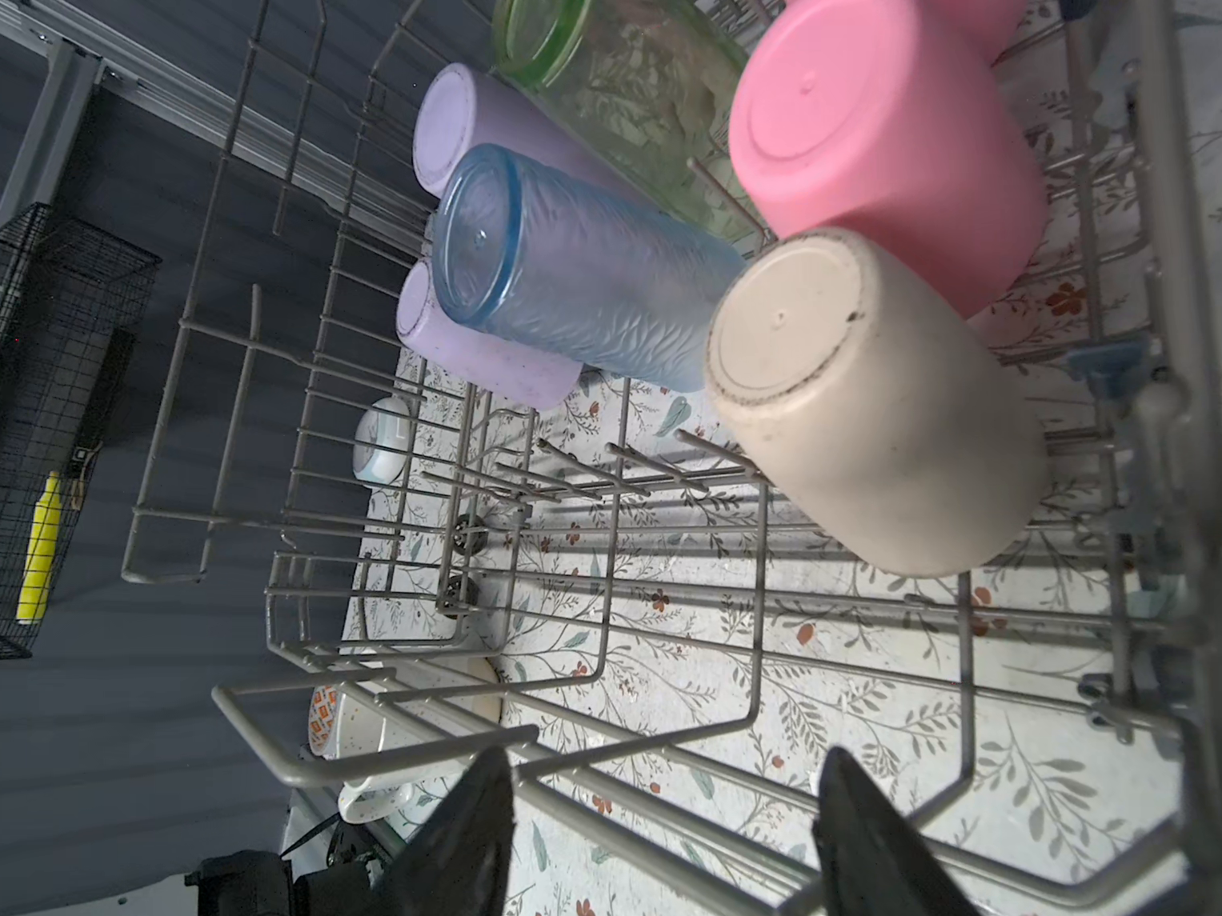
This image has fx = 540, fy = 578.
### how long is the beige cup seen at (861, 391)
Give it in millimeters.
~116 mm

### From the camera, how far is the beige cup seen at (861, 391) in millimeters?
~122 mm

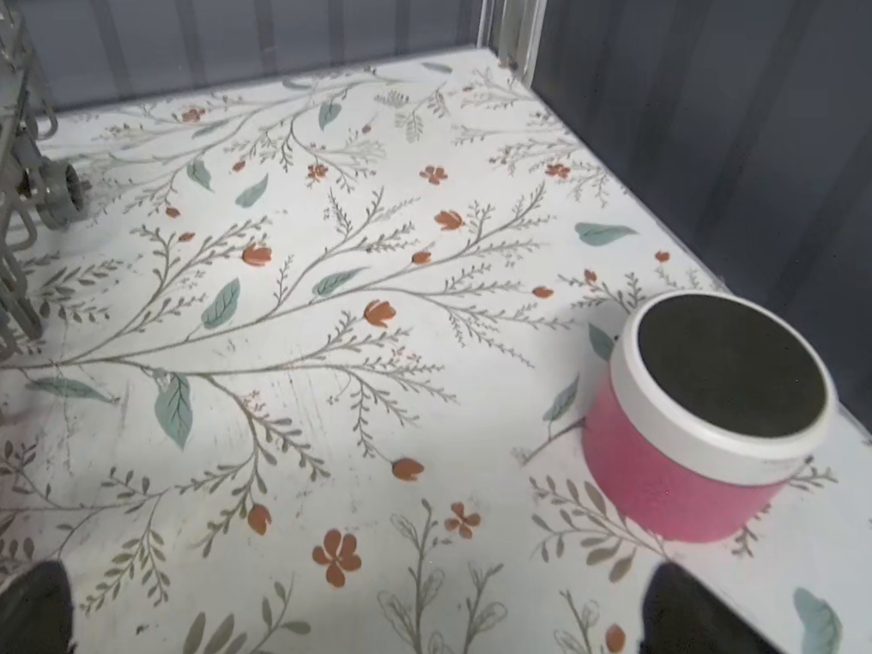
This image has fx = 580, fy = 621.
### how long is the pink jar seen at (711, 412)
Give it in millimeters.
~80 mm

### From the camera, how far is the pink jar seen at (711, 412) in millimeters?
~171 mm

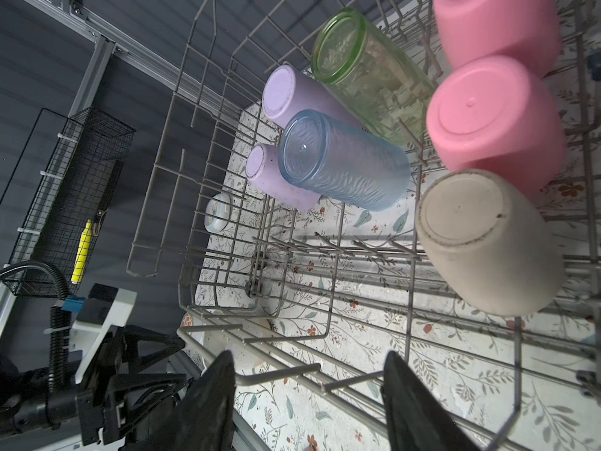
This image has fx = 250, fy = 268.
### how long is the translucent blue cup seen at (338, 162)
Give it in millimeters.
~150 mm

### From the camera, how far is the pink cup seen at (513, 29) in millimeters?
~183 mm

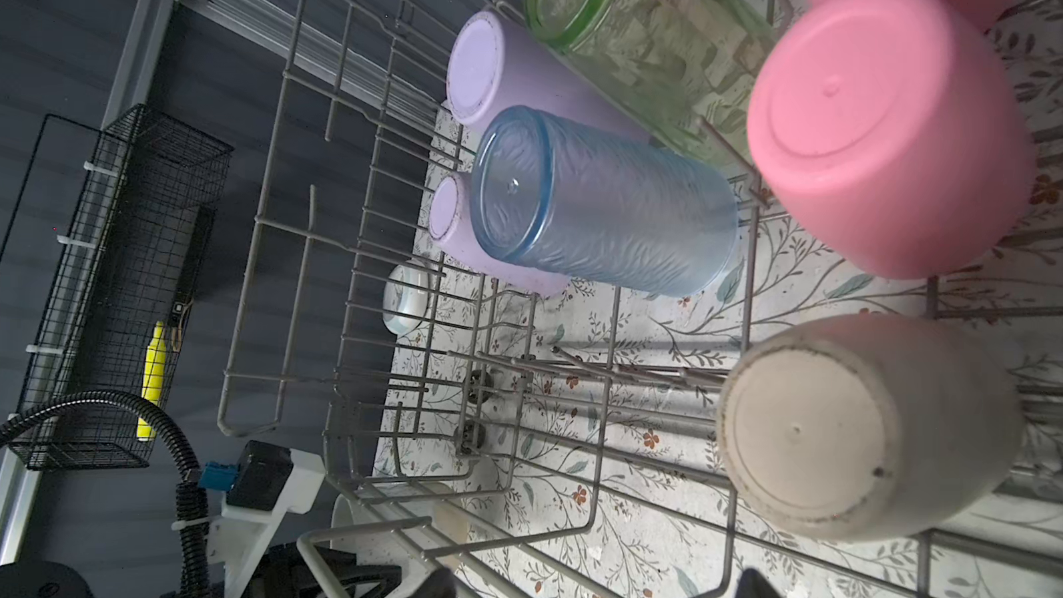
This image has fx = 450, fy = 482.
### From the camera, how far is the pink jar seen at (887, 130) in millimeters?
~129 mm

